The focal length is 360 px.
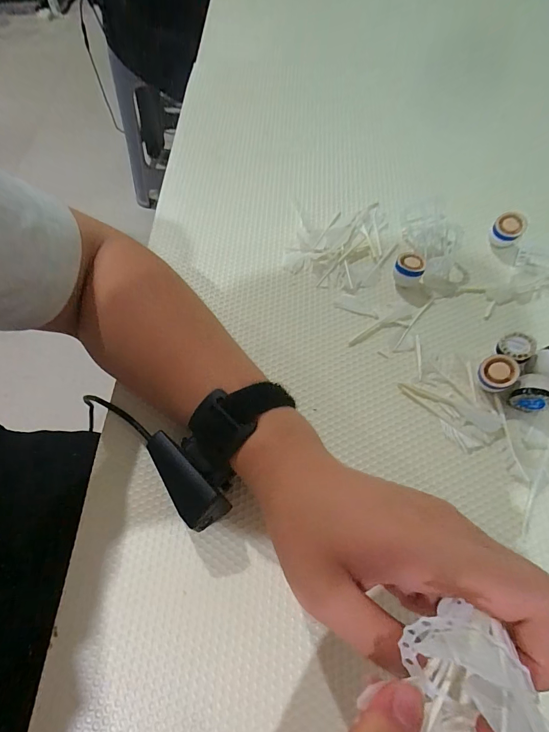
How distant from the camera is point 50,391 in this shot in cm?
100.9

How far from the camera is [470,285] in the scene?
0.376 meters

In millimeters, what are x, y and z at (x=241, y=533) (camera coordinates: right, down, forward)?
(-25, 122, 245)

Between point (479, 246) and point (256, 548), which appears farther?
point (479, 246)

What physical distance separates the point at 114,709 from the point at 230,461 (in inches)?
6.58

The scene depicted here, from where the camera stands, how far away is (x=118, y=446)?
10.89 inches

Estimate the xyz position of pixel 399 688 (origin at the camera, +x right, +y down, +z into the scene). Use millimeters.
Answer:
(44, 113, 114)

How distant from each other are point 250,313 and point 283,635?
0.267 m

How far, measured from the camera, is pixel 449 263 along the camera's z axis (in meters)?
0.385

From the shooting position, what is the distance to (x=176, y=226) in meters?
0.413

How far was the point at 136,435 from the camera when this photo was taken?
0.920 feet

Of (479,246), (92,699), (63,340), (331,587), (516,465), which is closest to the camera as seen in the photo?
(331,587)

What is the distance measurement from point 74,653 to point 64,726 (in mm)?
37

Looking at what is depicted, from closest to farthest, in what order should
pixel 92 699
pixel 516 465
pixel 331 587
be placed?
pixel 331 587
pixel 92 699
pixel 516 465

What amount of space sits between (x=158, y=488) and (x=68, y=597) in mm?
94

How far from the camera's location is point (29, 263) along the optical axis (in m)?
0.231

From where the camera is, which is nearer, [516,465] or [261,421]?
[261,421]

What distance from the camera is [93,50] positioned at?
1281 mm

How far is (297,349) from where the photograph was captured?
0.335 meters

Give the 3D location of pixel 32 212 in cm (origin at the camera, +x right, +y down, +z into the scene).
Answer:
(-15.5, -9.4, 24.1)

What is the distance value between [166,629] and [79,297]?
0.846 ft

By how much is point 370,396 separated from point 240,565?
0.169 metres

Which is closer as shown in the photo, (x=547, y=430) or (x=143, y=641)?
(x=143, y=641)
